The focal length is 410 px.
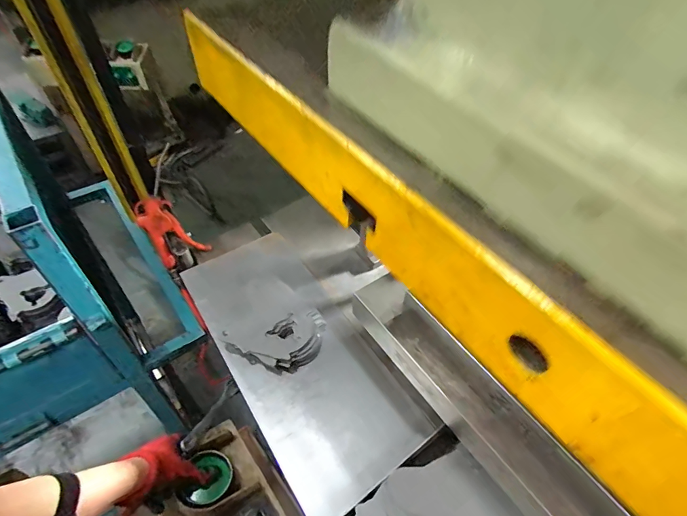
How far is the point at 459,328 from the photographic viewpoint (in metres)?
0.269

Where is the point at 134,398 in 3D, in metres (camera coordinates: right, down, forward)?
(-0.704, 0.473, 1.398)

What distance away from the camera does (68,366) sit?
2.376 ft

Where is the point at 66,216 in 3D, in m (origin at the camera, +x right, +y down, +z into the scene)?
(-0.875, -0.132, 1.307)

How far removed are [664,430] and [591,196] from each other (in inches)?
4.09

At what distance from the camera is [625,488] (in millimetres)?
205

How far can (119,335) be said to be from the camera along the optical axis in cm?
73.7

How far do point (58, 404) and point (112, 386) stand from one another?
90 mm

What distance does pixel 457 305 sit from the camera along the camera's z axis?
0.256 metres

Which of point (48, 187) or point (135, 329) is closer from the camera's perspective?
point (48, 187)

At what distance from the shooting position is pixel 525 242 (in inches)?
8.62

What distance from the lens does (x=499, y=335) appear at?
0.235 m

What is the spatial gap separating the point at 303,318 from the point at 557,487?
0.403 m

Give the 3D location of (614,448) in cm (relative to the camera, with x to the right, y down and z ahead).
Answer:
(13.0, 9.2, 19.9)

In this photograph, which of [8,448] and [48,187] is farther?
[48,187]

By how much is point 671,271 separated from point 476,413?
12.81 inches

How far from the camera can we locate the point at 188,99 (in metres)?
2.221

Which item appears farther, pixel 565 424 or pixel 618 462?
pixel 565 424

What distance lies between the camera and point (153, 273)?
196.2cm

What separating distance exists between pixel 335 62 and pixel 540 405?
0.258 meters

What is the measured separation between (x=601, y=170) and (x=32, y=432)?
96.6 cm

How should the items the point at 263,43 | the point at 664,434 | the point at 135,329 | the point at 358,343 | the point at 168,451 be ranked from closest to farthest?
the point at 664,434 < the point at 263,43 < the point at 168,451 < the point at 358,343 < the point at 135,329

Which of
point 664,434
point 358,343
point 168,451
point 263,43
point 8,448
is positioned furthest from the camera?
point 8,448
